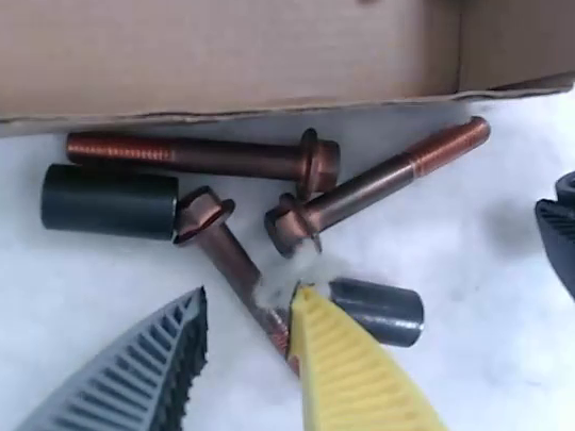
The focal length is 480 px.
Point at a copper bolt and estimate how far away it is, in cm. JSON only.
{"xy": [294, 222], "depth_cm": 15.1}
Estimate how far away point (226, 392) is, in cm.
16.5
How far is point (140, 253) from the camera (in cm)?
15.7
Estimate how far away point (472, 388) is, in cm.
18.1
